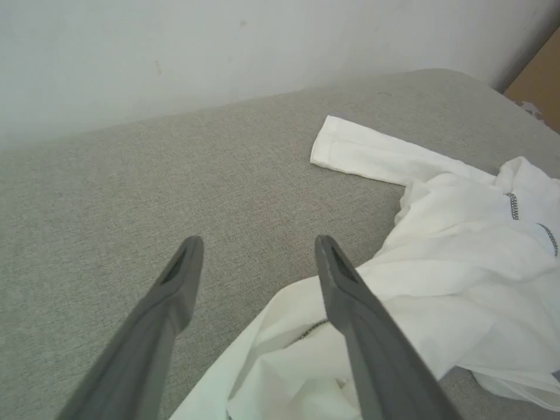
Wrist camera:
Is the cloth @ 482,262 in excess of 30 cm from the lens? no
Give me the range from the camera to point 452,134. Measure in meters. 0.402 m
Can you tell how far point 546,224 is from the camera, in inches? 10.8 in
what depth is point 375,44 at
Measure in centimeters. 53.6 cm
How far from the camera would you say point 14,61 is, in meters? 0.299 m
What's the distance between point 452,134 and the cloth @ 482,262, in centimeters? 27.2 cm
